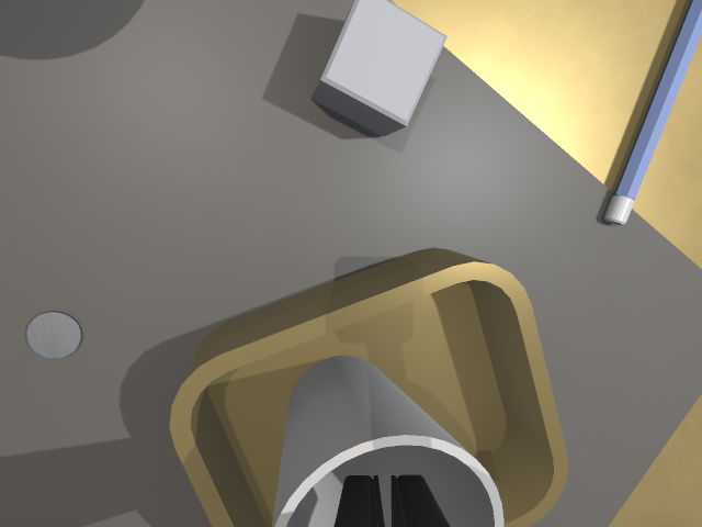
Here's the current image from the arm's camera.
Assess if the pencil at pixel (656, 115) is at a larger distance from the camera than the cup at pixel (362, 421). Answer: yes
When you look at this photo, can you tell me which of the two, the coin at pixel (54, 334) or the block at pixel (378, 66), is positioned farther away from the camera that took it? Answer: the coin
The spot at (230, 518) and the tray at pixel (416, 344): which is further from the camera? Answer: the tray at pixel (416, 344)
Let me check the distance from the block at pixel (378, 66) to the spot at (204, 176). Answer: 8.3 cm
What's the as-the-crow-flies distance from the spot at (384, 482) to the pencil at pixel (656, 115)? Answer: 21.1 cm
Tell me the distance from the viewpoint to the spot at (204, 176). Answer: 18.1 cm
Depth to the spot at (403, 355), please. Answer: 20.9 cm
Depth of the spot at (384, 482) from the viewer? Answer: 18.3 cm
